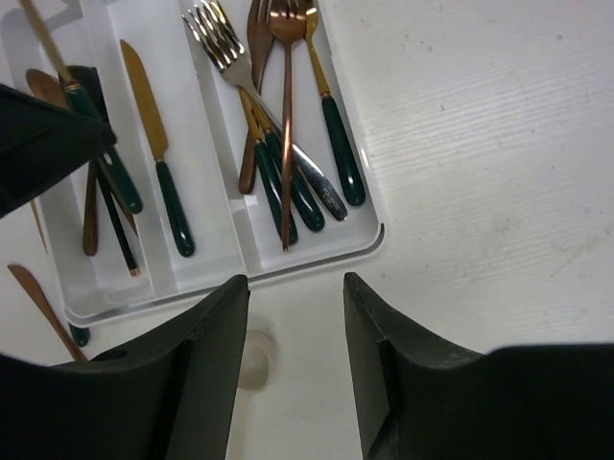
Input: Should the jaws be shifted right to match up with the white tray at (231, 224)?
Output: no
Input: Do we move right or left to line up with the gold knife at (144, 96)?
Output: left
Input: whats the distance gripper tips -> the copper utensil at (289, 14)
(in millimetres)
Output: approximately 226 mm
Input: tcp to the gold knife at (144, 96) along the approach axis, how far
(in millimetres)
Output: approximately 213 mm
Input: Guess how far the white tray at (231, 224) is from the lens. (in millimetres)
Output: approximately 310 mm
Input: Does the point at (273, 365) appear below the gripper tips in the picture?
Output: yes
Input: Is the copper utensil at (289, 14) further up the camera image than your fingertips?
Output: yes
